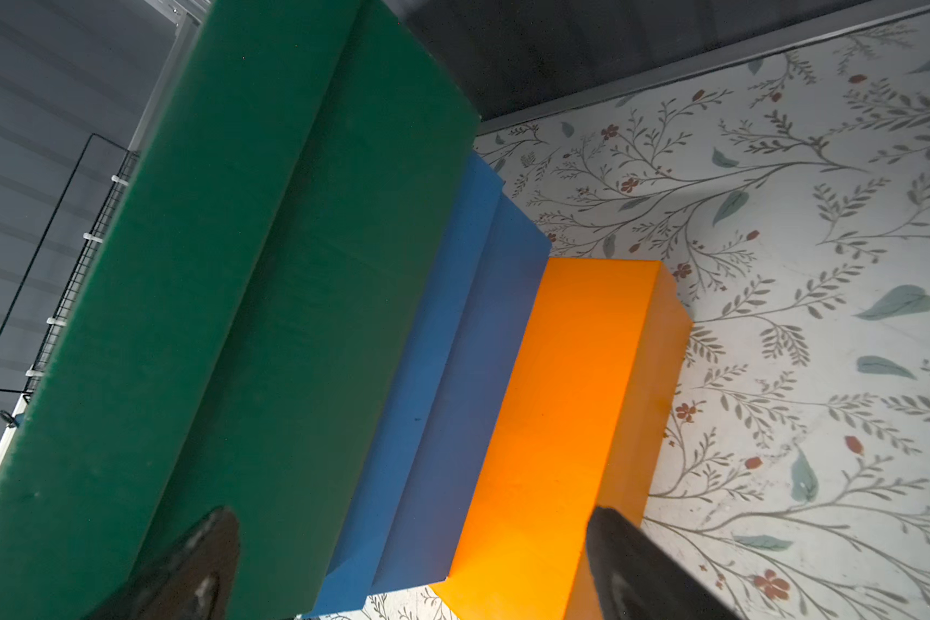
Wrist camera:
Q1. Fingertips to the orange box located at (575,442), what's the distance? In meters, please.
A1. 0.169 m

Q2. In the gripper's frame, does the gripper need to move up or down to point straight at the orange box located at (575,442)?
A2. down

